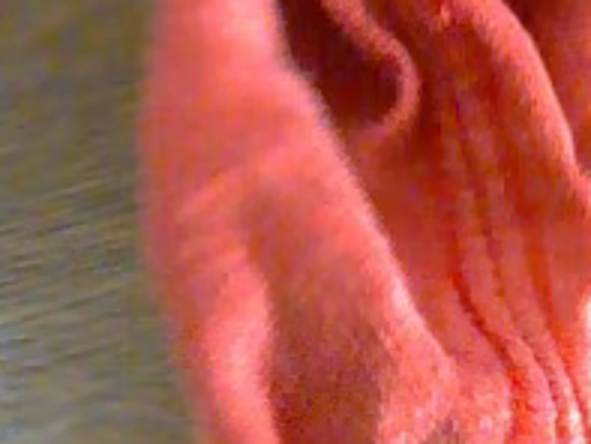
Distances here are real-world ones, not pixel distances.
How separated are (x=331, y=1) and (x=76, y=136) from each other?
0.038 m

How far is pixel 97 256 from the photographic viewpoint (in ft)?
0.435

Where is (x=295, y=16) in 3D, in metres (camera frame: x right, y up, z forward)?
(0.000, 0.022, 0.106)

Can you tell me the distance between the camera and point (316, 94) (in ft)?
0.337

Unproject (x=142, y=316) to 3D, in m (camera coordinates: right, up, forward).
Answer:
(-0.020, -0.013, 0.138)

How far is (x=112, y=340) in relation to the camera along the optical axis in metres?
0.138

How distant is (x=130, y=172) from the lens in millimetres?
129

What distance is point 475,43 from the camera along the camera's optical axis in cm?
10.4

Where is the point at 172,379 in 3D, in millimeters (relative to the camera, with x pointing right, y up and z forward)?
(-16, -22, 143)

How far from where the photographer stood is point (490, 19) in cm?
10.5

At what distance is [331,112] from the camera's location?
0.102 meters

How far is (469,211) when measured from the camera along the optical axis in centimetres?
9.6

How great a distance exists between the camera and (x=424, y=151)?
0.101 m
